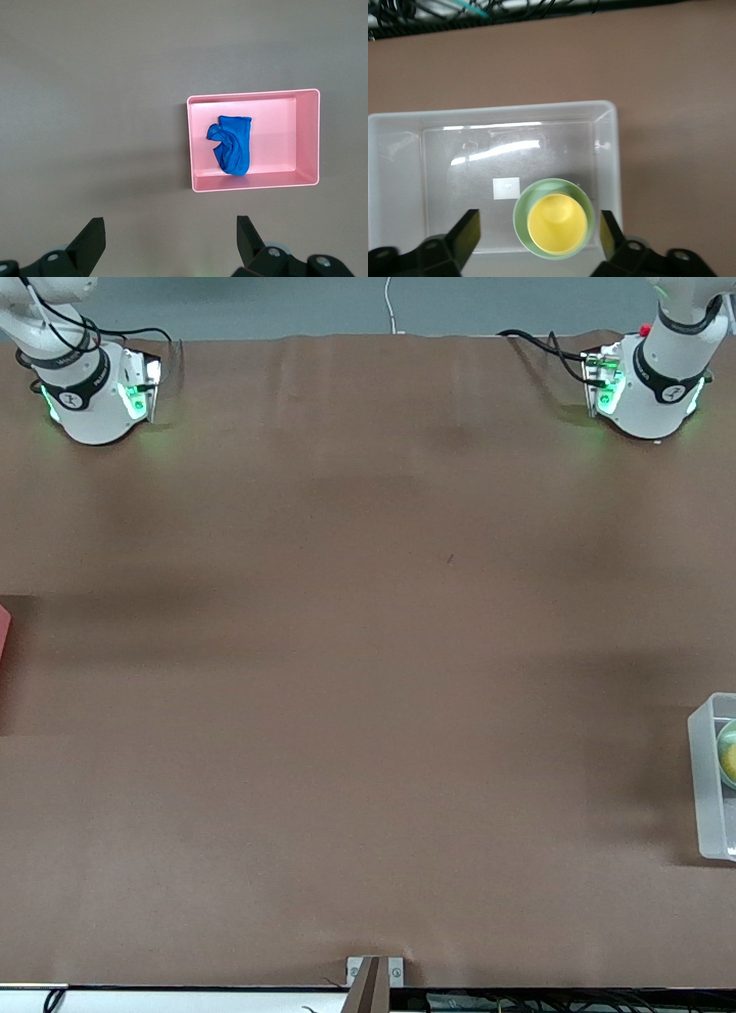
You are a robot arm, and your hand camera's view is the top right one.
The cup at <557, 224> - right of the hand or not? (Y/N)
Y

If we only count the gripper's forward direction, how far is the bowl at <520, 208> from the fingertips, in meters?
0.156

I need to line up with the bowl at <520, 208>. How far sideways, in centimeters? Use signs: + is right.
-3.8

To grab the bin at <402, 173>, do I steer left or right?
left

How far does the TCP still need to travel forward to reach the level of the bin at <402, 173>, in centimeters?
17.3

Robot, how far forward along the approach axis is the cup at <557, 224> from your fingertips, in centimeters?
15.2

